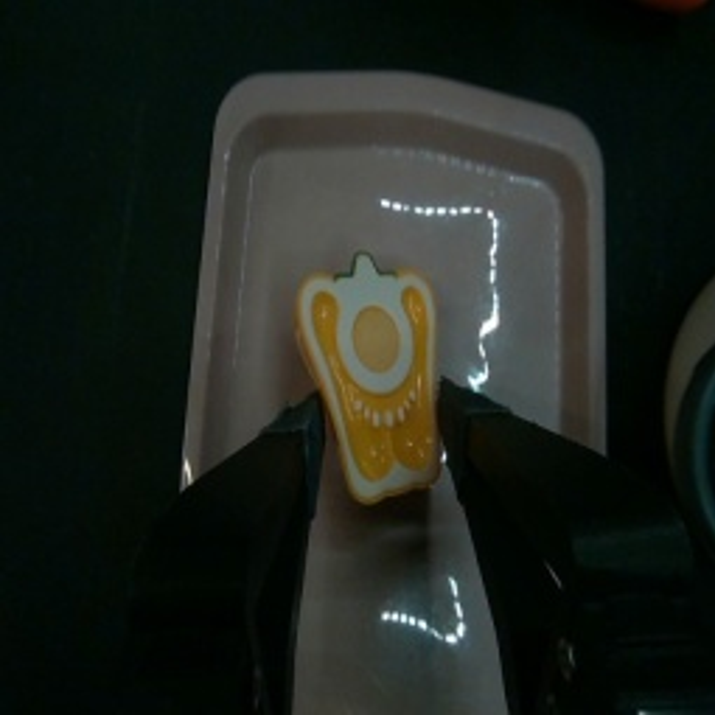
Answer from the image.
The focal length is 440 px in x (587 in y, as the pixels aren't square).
From the viewpoint of this photo, point (450, 346) is 172 mm away.
The camera sees point (35, 155) at a depth of 176 mm.
Relative to the camera, point (332, 567) sits at a depth of 162 mm.
The distance between the camera and point (138, 169) comes out to 178 mm.
Weighing point (436, 427) against point (264, 214) for camera distance, the nearer is point (436, 427).
Straight-line distance, point (450, 346) to point (469, 211): 43 mm.
The range from the camera to point (469, 211) is 180 mm.
